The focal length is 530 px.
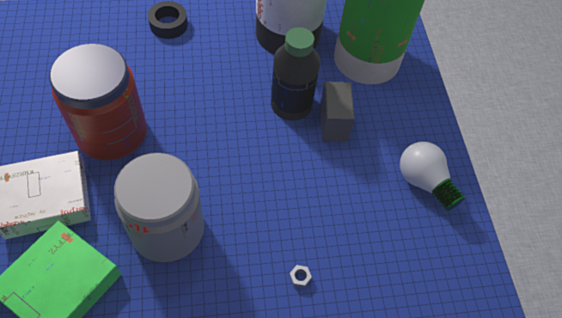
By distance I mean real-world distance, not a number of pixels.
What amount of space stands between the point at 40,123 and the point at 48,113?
0.015 metres

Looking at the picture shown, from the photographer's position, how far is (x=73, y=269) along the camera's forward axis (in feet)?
1.656

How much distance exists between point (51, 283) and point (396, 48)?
449mm

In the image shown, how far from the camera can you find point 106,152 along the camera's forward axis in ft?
1.896

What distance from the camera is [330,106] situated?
59.5 centimetres

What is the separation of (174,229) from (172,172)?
0.052 metres

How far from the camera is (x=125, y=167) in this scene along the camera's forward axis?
0.483 m

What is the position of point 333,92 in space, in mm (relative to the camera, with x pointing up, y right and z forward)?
(76, 60, 605)

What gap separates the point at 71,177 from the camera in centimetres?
55.5

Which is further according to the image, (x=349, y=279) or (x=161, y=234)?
(x=349, y=279)

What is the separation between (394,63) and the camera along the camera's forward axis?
656 mm

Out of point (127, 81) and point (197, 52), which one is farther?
point (197, 52)

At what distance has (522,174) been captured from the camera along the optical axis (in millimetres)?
1580

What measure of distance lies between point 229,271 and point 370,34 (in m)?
0.308

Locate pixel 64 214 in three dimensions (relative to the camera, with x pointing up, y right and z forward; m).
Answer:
(-0.056, -0.217, 0.534)

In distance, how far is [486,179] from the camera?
1.565m

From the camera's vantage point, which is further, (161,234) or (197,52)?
(197,52)

